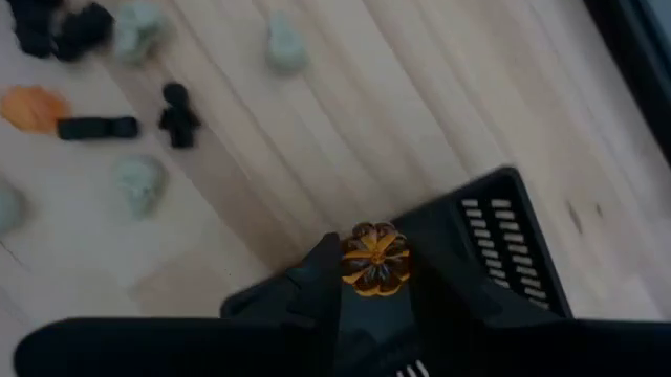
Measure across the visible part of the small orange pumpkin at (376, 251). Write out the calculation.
True span ≈ 2.2 cm
Endpoints: (376, 223), (376, 295)
Span in pixels = 295 - 223 = 72 px
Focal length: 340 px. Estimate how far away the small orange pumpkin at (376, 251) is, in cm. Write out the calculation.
Depth = focal length * true span / span in pixels = 340 * 2.2 / 72 = 10.4 cm
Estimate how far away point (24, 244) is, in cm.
18.0
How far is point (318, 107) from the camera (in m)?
0.201
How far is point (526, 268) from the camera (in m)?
0.181
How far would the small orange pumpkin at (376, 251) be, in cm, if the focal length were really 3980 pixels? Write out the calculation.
Depth = focal length * true span / span in pixels = 3980 * 2.2 / 72 = 121.6 cm
